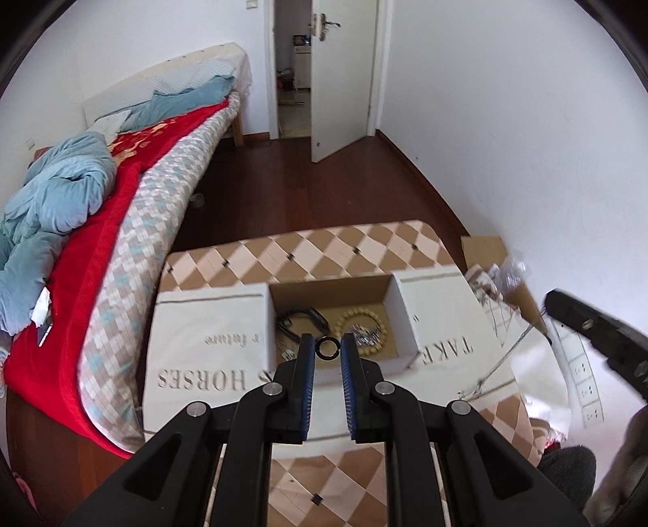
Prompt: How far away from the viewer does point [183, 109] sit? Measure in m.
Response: 1.136 m

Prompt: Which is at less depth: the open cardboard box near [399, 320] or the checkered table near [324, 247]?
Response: the open cardboard box

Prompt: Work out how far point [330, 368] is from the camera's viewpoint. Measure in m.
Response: 0.254 m

